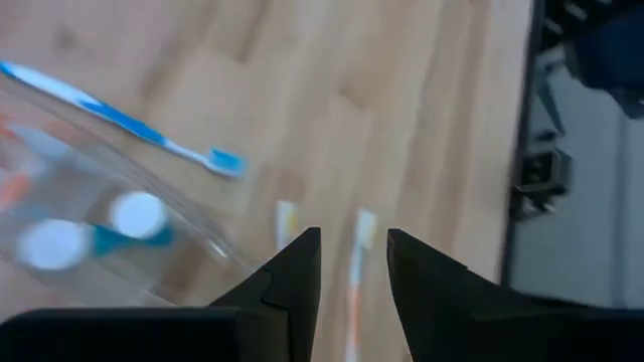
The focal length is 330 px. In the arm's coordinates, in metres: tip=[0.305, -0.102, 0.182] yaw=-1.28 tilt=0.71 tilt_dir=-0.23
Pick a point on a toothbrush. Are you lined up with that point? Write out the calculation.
Toothbrush: pixel (222, 161)
Spot straight below the gripper: (253, 257)
Offset right in the picture ≈ -0.031 m
Offset up in the picture ≈ 0.073 m
Picture right, in the arm's axes = (cos(yaw), sin(yaw)) = (cos(-1.28), sin(-1.28)) = (0.287, -0.958)
Picture up, in the arm's axes = (-sin(yaw), cos(yaw)) = (0.958, 0.287)
Move = offset right × picture right + offset up × picture up = -0.031 × (0.287, -0.958) + 0.073 × (0.958, 0.287) = (0.061, 0.051) m
New position = tip + move = (0.305, -0.102) + (0.061, 0.051) = (0.366, -0.051) m
Distance to move = √(0.061² + 0.051²) = 0.080 m
Lined up (within 0.02 m)? 0.080 ≥ 0.02, so no
